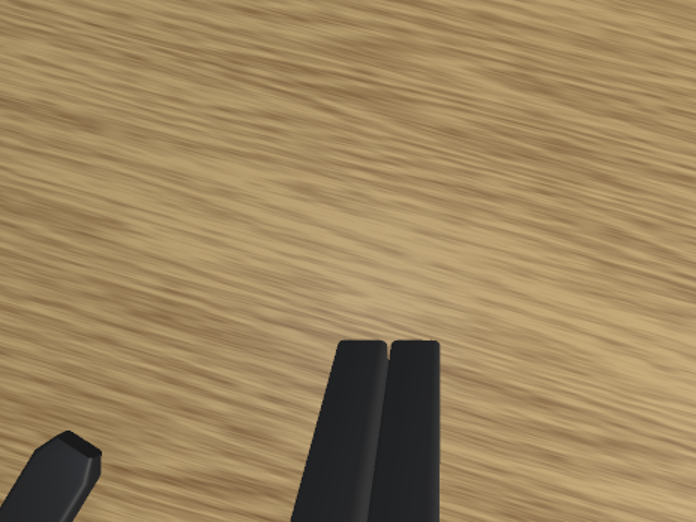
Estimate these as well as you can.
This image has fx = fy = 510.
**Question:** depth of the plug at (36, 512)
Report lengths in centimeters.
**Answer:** Roughly 15.8 cm from the viewpoint.

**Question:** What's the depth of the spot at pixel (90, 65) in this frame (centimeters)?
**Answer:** About 15.8 cm from the camera.

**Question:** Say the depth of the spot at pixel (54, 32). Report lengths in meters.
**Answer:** Around 0.159 m.

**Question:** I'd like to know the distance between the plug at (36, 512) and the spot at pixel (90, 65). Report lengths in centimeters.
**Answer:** Around 12.2 cm.

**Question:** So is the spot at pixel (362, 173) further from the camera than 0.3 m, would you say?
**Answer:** no

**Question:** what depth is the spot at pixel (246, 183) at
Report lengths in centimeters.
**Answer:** Around 14.9 cm.

